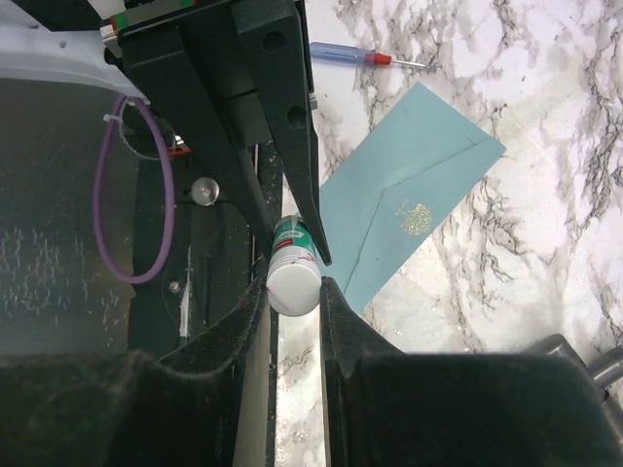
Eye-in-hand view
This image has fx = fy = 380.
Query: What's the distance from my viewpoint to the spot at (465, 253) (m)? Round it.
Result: Estimated at 0.36 m.
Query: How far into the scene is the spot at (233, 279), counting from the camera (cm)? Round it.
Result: 38 cm or so.
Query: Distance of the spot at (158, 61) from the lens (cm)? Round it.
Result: Roughly 12 cm.
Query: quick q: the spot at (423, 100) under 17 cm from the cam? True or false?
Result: False
